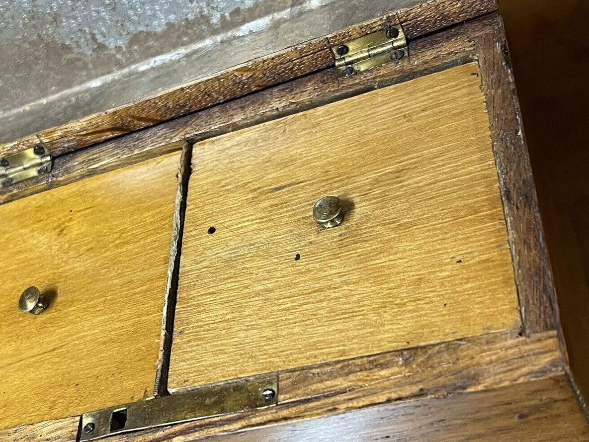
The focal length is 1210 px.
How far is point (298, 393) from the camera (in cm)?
34.3
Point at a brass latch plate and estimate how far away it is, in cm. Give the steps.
Position in the image: (182, 406)
Edges: (80, 430), (277, 387)
Size in pixels = sqrt((277 - 80)^2 + (430 - 387)^2) = 202 px
Real size: about 6.0 cm
Distance = focal length * real size / size in pixels = 1210 * 6.0 / 202 = 35.9 cm
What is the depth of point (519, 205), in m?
0.34
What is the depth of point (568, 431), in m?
0.34
